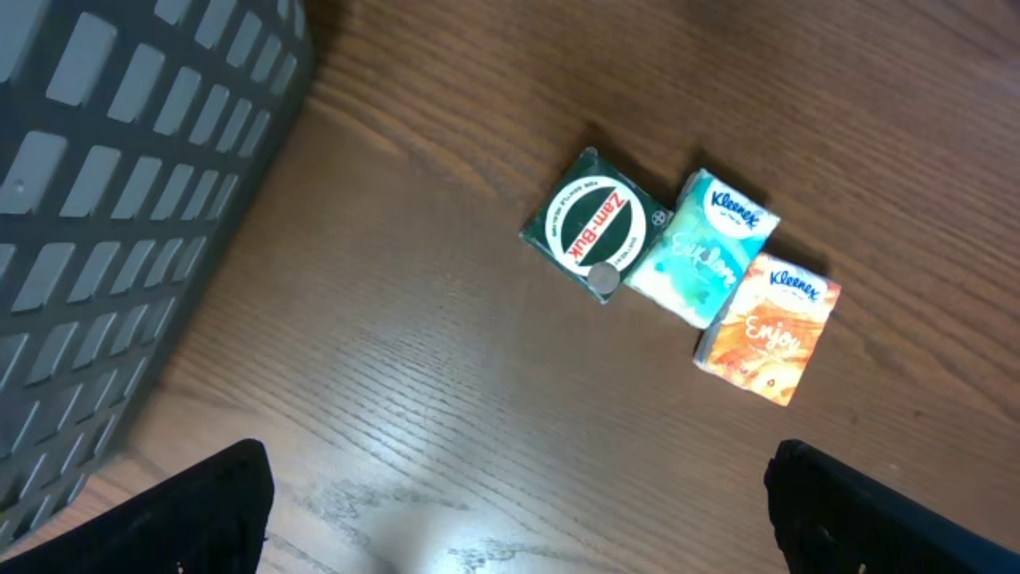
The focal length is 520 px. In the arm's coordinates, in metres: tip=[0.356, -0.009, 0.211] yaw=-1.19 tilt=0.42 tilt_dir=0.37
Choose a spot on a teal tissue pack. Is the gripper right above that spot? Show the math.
Teal tissue pack: at (689, 273)
Where the gripper would land: (508, 331)
Gap right in the picture ~ 0.097 m
Gap up in the picture ~ 0.037 m
Picture right, in the arm's axes = (cos(yaw), sin(yaw)) = (cos(-1.19), sin(-1.19)) = (0.372, -0.928)
Picture up, in the arm's axes = (-sin(yaw), cos(yaw)) = (0.928, 0.372)
Move = gap right * picture right + gap up * picture up = 0.097 * (0.372, -0.928) + 0.037 * (0.928, 0.372) = (0.070, -0.076) m
Target = tip + move = (0.356, -0.009) + (0.070, -0.076) = (0.426, -0.085) m
Length of the move = sqrt(0.070**2 + (-0.076)**2) = 0.103 m
Lined up (within 0.02 m)? 0.103 >= 0.02, so no
